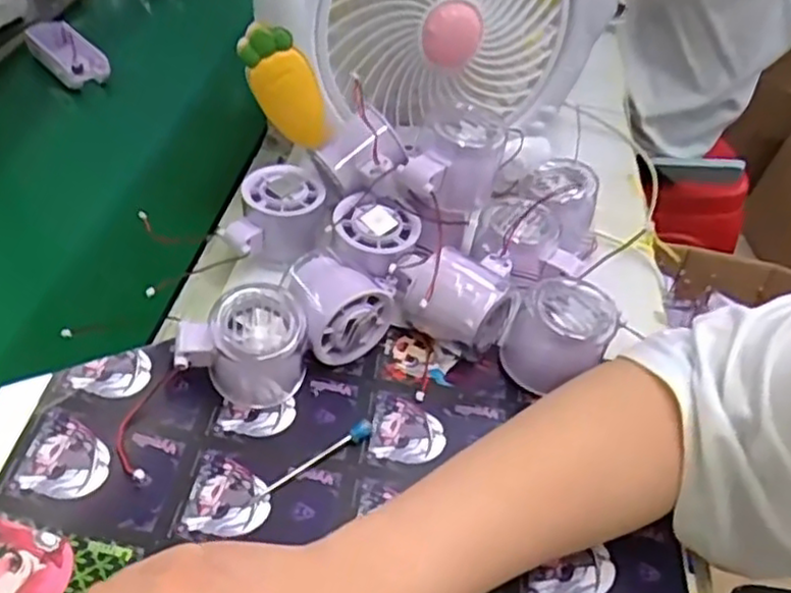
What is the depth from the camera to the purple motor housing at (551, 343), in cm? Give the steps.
Opposite edges: (587, 282), (529, 392)
Real size across the line of sight: about 7.9 cm
Apparent size = sqrt((587 - 529)^2 + (392 - 282)^2) = 124 px
Focal length: about 720 px
Depth = focal length * real size / apparent size = 720 * 7.9 / 124 = 45.9 cm
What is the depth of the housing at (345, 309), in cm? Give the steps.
Opposite edges: (313, 251), (357, 360)
Real size across the line of sight: about 7.7 cm
Apparent size = sqrt((357 - 313)^2 + (360 - 251)^2) = 118 px
Depth = focal length * real size / apparent size = 720 * 7.7 / 118 = 47.0 cm
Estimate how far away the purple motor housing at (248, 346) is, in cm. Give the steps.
Opposite edges: (174, 346), (307, 346)
Real size across the line of sight: about 8.0 cm
Apparent size = 307 - 174 = 133 px
Depth = focal length * real size / apparent size = 720 * 8.0 / 133 = 43.3 cm
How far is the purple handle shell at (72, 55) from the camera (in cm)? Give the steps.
Opposite edges: (34, 24), (101, 84)
Real size across the line of sight: about 9.2 cm
Apparent size = sqrt((101 - 34)^2 + (84 - 24)^2) = 90 px
Depth = focal length * real size / apparent size = 720 * 9.2 / 90 = 73.6 cm
